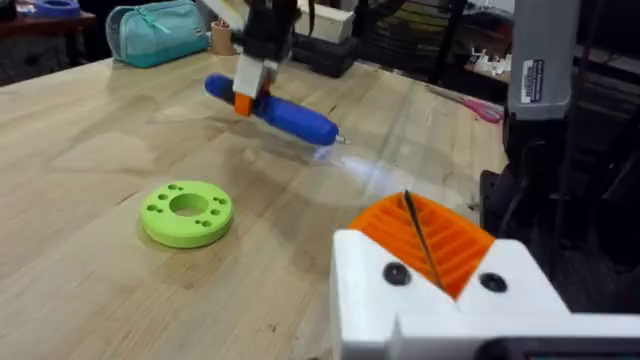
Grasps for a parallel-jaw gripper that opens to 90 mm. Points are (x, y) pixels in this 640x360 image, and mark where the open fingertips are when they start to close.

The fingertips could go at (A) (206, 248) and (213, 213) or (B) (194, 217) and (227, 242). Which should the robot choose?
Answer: B

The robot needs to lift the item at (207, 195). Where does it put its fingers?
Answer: [[162, 251], [238, 213]]

